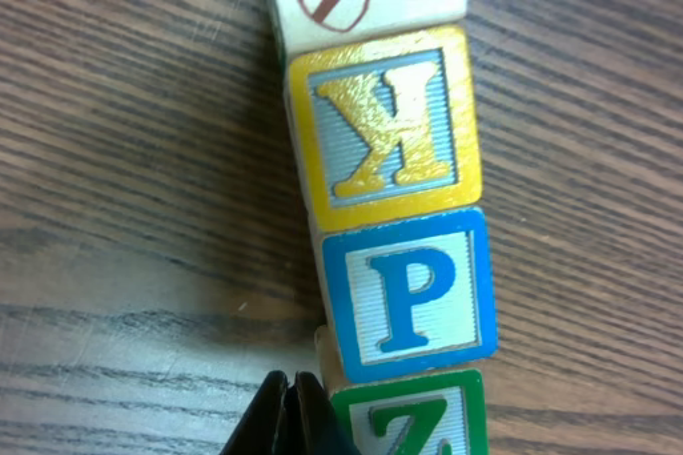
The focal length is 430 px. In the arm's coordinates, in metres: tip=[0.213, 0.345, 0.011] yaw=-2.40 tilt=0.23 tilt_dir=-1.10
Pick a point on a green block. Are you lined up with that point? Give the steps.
Green block: at (413, 419)
Spot straight below the gripper: (284, 355)
Error right in the image: about 0.024 m
Error up in the image: about 0.000 m
Image right, in the arm's axes = (cos(yaw), sin(yaw)) = (cos(-2.40), sin(-2.40)) = (-0.737, -0.675)
Image up, in the arm's axes = (-sin(yaw), cos(yaw)) = (0.675, -0.737)
Move = error right * image right + error up * image up = 0.024 * (-0.737, -0.675) + 0.000 * (0.675, -0.737) = (-0.018, -0.016) m
New position = tip + move = (0.213, 0.345) + (-0.018, -0.016) = (0.195, 0.329) m
Distance to move = sqrt((-0.018)^2 + (-0.016)^2) = 0.024 m
Lined up (within 0.02 m)? 0.024 >= 0.02, so no
